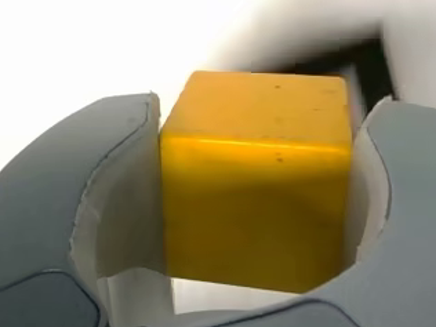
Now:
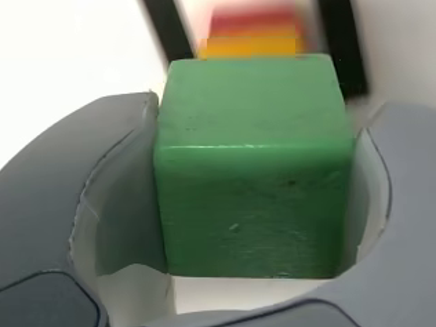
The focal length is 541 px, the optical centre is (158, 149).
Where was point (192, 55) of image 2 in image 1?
hidden
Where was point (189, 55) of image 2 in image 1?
hidden
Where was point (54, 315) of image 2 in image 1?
on the gripper
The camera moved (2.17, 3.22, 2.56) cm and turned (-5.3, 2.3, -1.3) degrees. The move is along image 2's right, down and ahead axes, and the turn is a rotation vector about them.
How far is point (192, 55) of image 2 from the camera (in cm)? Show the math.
Match in image 1: hidden, so can't triangulate
Depth ~ 27.9 cm
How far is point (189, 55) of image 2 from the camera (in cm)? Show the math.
Match in image 1: hidden, so can't triangulate
Depth ~ 27.9 cm
